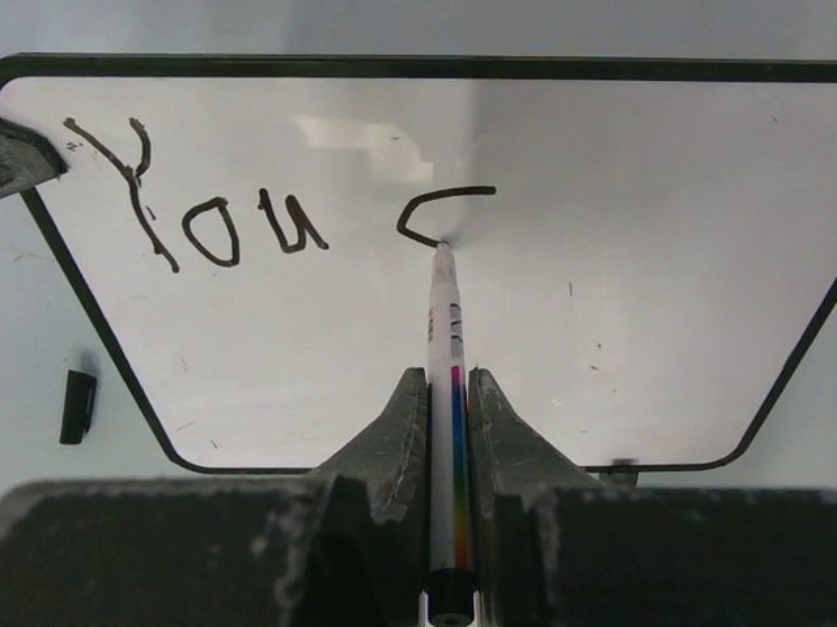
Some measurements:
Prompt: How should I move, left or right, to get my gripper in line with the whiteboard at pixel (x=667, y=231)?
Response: Right

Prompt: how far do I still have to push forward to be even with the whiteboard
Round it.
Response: 7 cm

